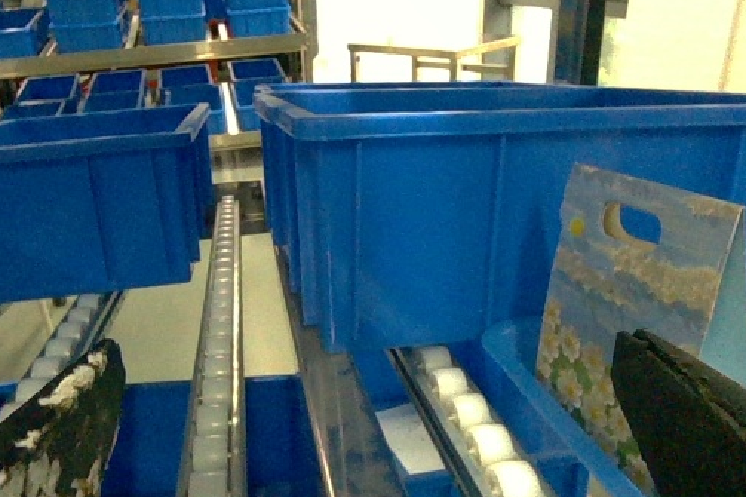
Q1. I need to center on the flower gift bag at x=651, y=254. Shift left or right?
A1. right

Q2. how far left-right is the blue tray at x=453, y=172 relative to the hand
(in cm) No need to be exact.
A2. 8 cm to the right

Q3. find the forward offset of the flower gift bag at x=651, y=254 from the fingertips along the tool axis
(in cm) No need to be exact.
A3. 17 cm

Q4. How far is it, along the gripper's heading, from the fingertips to the blue tray at x=453, y=172 (cm)? No need to be exact.
A4. 29 cm

